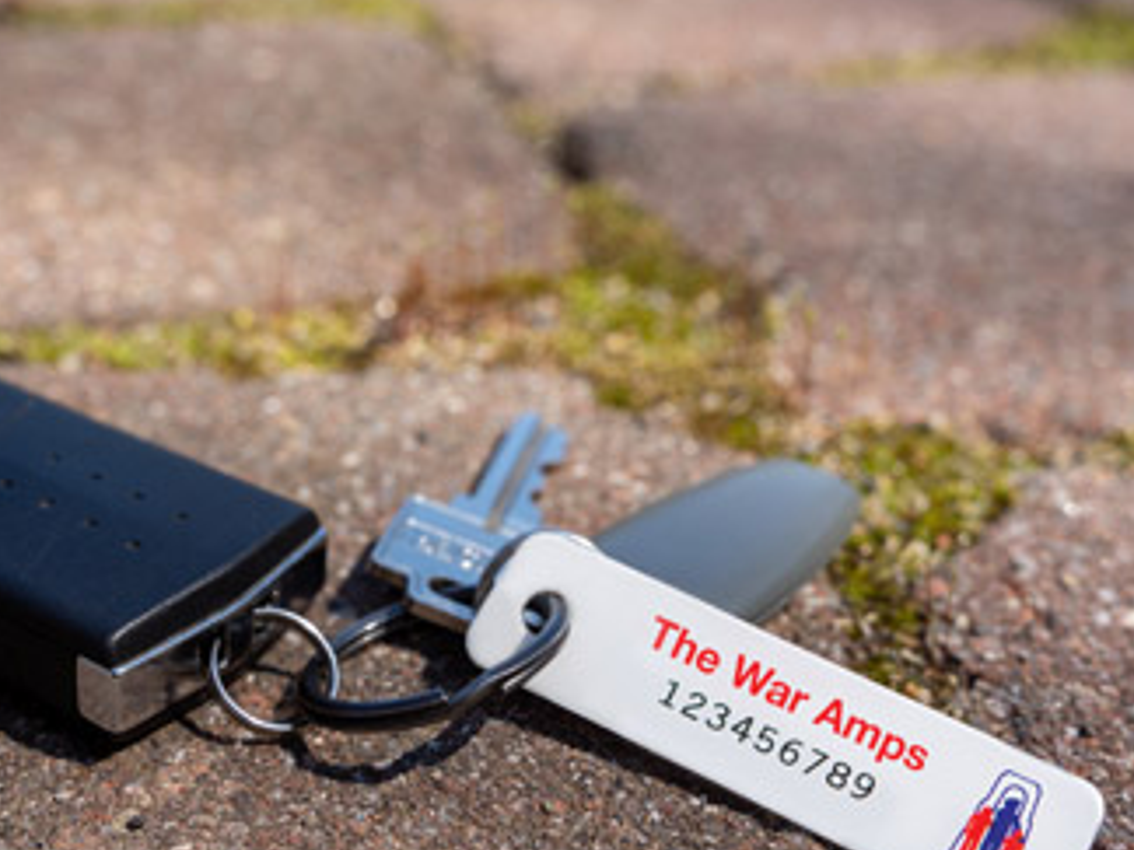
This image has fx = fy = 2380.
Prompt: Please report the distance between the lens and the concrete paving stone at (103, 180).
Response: 35.7 centimetres

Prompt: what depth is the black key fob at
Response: 23.5 centimetres

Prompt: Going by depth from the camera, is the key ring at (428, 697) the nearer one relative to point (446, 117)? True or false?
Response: true

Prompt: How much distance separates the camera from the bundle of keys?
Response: 23.7 centimetres

